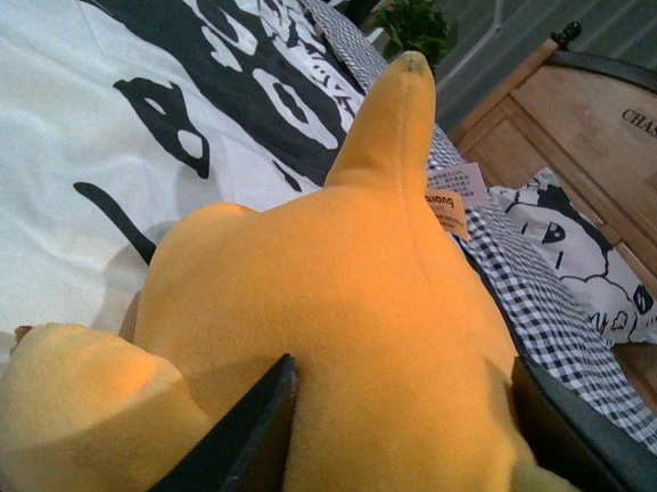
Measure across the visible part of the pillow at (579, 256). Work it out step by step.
Real size: about 61.7 cm
Edge pixels: (519, 188), (655, 344)
Size in the image = sqrt((655 - 519)^2 + (344 - 188)^2) = 207 px
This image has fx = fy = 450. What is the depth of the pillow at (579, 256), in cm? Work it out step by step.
Depth = focal length * real size / size in the image = 450 * 61.7 / 207 = 134.1 cm
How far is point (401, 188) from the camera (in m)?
0.14
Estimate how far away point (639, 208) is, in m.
1.41
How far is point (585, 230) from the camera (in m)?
1.37
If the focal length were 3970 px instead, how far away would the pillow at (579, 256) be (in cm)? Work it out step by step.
Depth = focal length * real size / size in the image = 3970 * 61.7 / 207 = 1183.3 cm
